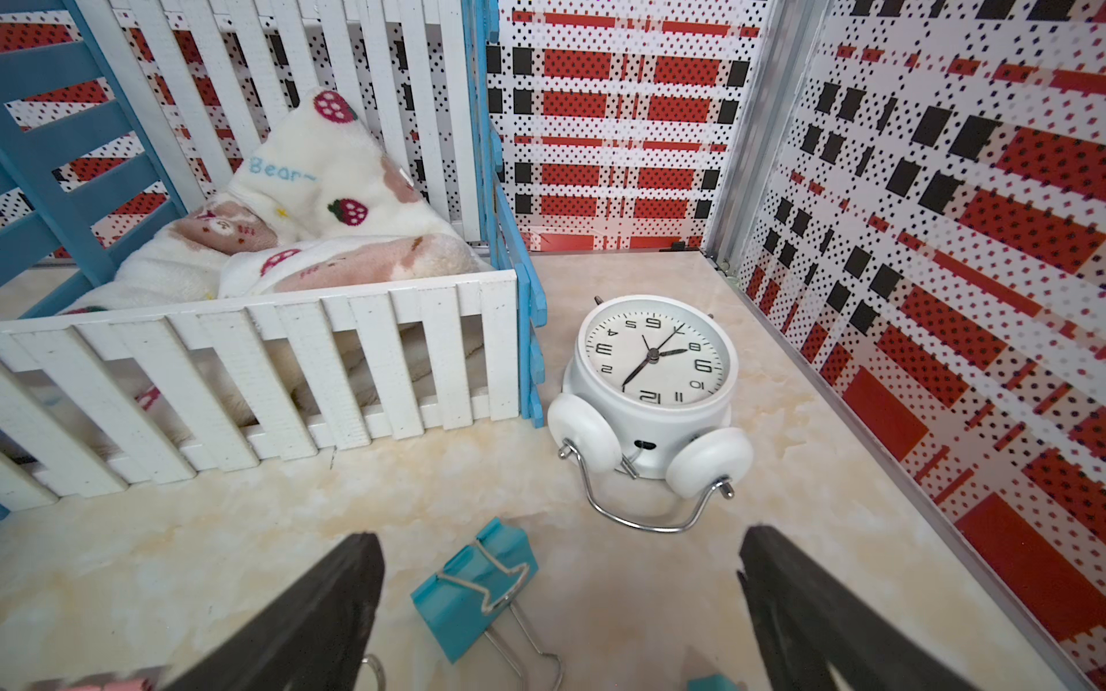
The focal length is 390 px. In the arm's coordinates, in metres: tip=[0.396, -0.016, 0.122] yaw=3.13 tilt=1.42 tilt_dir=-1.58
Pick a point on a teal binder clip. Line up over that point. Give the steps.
Teal binder clip: at (481, 579)
Going straight down, the gripper lands: below the picture
Error right in the picture ≈ -0.031 m
Error up in the picture ≈ 0.035 m
Picture right, in the arm's axes = (cos(yaw), sin(yaw)) = (cos(3.13), sin(3.13)) = (-1.000, 0.012)
Picture up, in the arm's axes = (-sin(yaw), cos(yaw)) = (-0.012, -1.000)
Move = error right * picture right + error up * picture up = -0.031 * (-1.000, 0.012) + 0.035 * (-0.012, -1.000) = (0.031, -0.035) m
New position = tip + move = (0.396, -0.016) + (0.031, -0.035) = (0.427, -0.051) m
Distance to move = sqrt(0.031^2 + (-0.035)^2) = 0.047 m
Lined up already (within 0.02 m)? 0.047 >= 0.02, so no
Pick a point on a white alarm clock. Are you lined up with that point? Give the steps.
White alarm clock: at (639, 411)
Going straight down, the gripper lands: below the picture
Error right in the picture ≈ 0.046 m
Error up in the picture ≈ 0.107 m
Picture right, in the arm's axes = (cos(yaw), sin(yaw)) = (cos(3.13), sin(3.13)) = (-1.000, 0.012)
Picture up, in the arm's axes = (-sin(yaw), cos(yaw)) = (-0.012, -1.000)
Move = error right * picture right + error up * picture up = 0.046 * (-1.000, 0.012) + 0.107 * (-0.012, -1.000) = (-0.047, -0.106) m
New position = tip + move = (0.396, -0.016) + (-0.047, -0.106) = (0.349, -0.122) m
Distance to move = sqrt((-0.047)^2 + (-0.106)^2) = 0.116 m
Lined up (within 0.02 m)? 0.116 >= 0.02, so no
